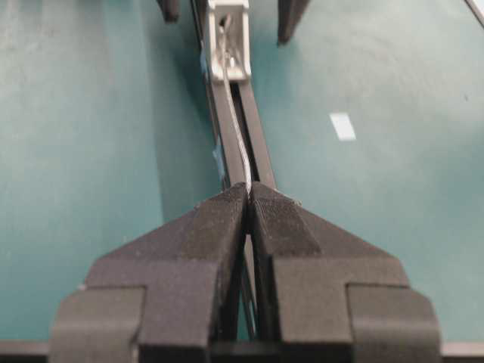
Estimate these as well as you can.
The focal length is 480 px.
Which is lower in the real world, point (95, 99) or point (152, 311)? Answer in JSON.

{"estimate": "point (95, 99)"}

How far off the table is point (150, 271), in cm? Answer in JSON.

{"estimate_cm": 14.1}

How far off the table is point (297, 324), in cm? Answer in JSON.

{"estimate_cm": 14.6}

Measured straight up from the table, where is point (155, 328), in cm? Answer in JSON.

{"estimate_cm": 14.5}

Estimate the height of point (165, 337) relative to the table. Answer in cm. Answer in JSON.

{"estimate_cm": 14.6}

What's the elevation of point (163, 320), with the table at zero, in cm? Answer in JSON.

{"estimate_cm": 14.5}

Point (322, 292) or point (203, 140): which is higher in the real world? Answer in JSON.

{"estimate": "point (322, 292)"}

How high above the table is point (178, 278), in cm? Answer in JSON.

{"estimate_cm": 14.3}

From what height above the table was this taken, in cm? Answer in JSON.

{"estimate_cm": 20.3}

